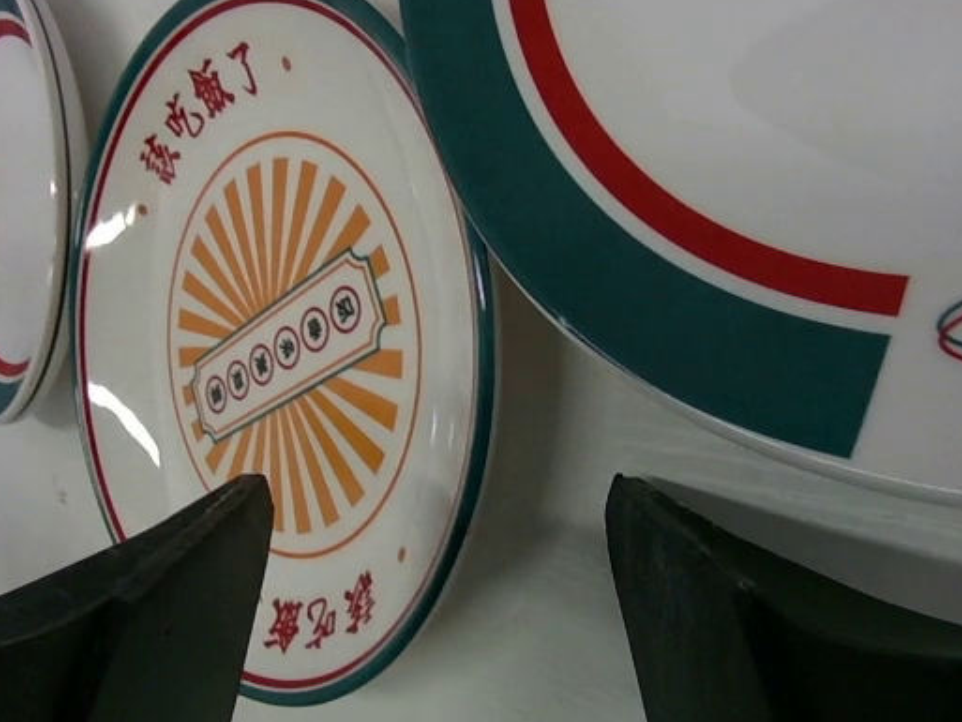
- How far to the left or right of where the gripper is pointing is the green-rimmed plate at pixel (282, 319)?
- 4.6 centimetres to the left
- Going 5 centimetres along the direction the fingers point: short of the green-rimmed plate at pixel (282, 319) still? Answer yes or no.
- Yes
